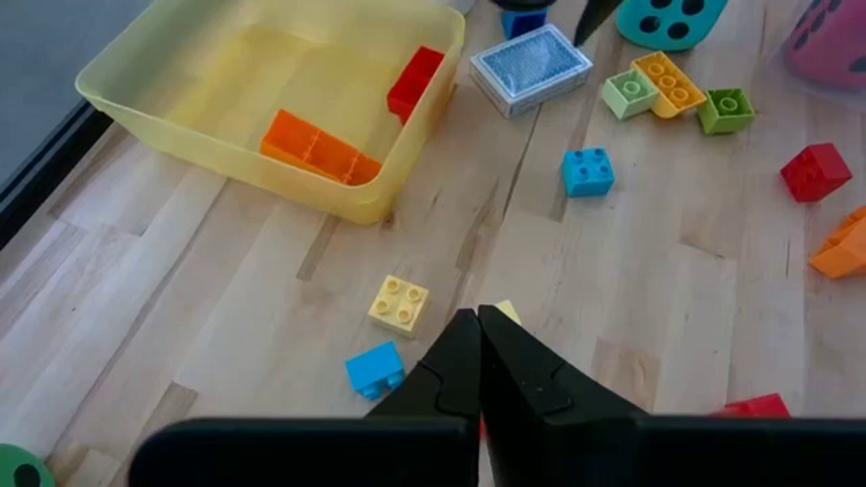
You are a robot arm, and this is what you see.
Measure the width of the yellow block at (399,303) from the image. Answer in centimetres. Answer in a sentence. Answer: It measures about 3.2 centimetres.
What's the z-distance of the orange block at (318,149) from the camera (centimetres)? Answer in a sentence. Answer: The depth is 31.7 centimetres.
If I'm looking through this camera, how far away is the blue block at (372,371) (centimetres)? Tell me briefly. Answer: 26.4 centimetres.
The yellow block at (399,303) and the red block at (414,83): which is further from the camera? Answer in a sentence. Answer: The red block, it's more distant.
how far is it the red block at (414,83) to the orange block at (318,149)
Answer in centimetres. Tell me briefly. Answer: Around 10.0 centimetres, point to point.
